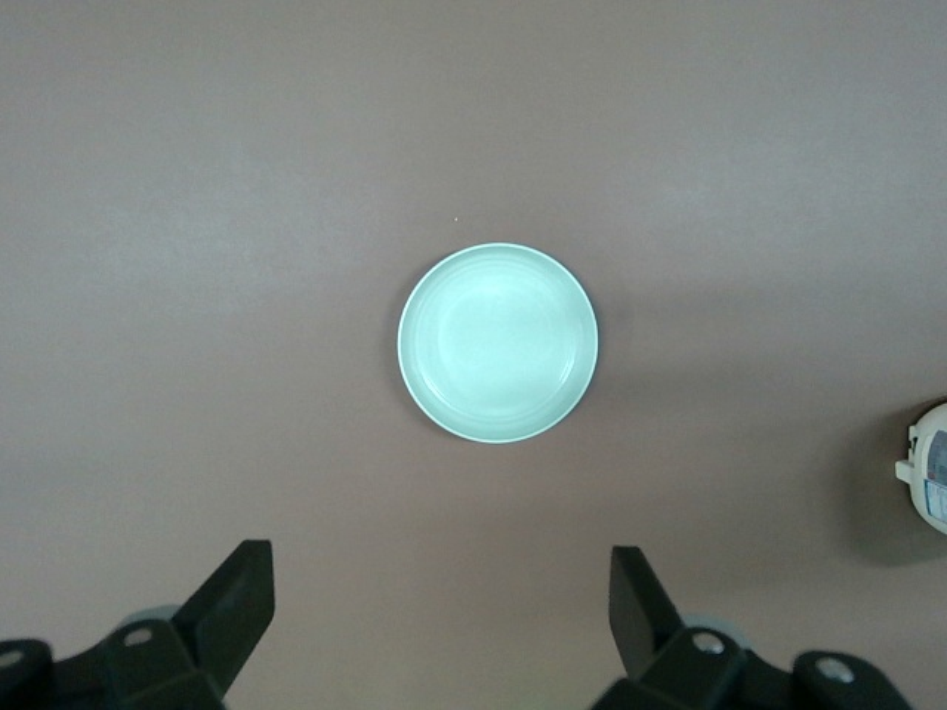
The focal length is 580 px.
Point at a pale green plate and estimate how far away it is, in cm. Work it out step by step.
Position in the image: (497, 333)
Edges: (427, 413), (568, 272)
Size in the image = √((568 − 427)² + (413 − 272)²) = 199 px
Actual size ≈ 18.4 cm
Distance from the camera = focal length × actual size ÷ size in the image = 580 × 18.4 ÷ 199 = 53.6 cm
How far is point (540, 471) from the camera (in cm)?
56.2
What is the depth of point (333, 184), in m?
0.518
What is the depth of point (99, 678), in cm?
9.4
